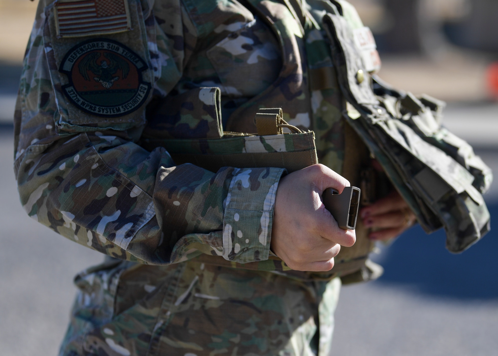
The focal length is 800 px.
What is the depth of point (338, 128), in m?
1.05
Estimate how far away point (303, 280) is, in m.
1.06
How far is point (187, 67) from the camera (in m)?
1.02
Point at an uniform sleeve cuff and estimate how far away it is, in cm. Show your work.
Position in the image: (250, 214)
Endpoints: (240, 262), (259, 168)
Apparent size = sqrt((259 - 240)^2 + (262 - 168)^2) = 96 px
Actual size ≈ 10.5 cm
Depth = focal length * actual size / apparent size = 800 * 10.5 / 96 = 87.5 cm
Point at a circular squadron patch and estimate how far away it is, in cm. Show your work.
Position in the image: (104, 78)
Endpoints: (63, 58), (146, 98)
Apparent size = sqrt((146 - 63)^2 + (98 - 58)^2) = 92 px
Actual size ≈ 10.7 cm
Depth = focal length * actual size / apparent size = 800 * 10.7 / 92 = 93.0 cm
